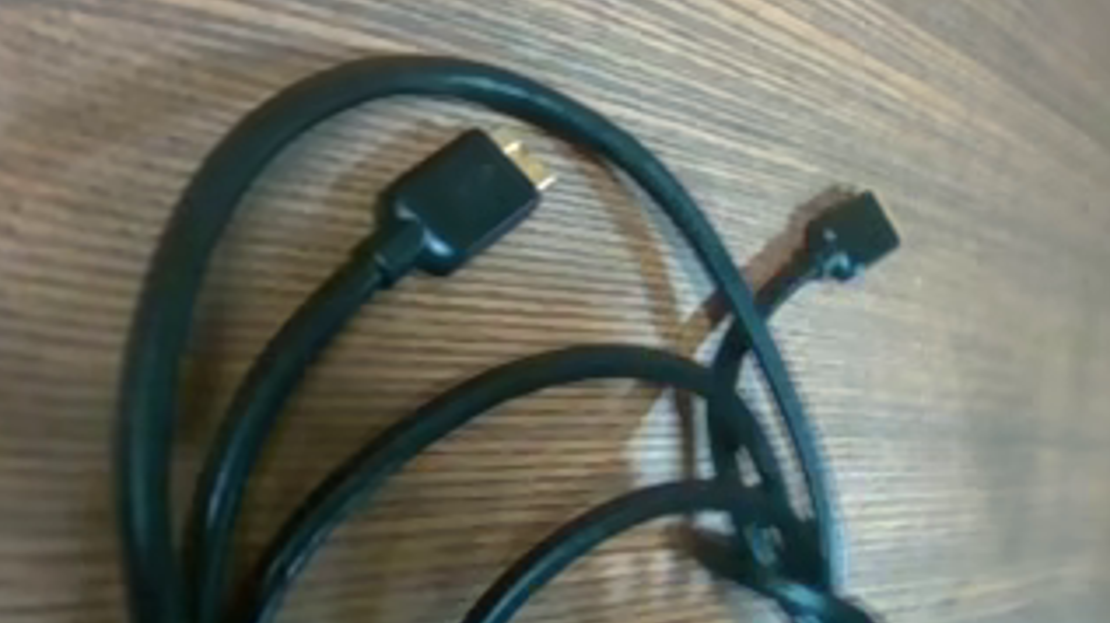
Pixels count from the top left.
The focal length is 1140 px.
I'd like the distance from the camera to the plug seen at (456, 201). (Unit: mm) About 167 mm.
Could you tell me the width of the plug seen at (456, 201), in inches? The plug seen at (456, 201): about 0.6 in.
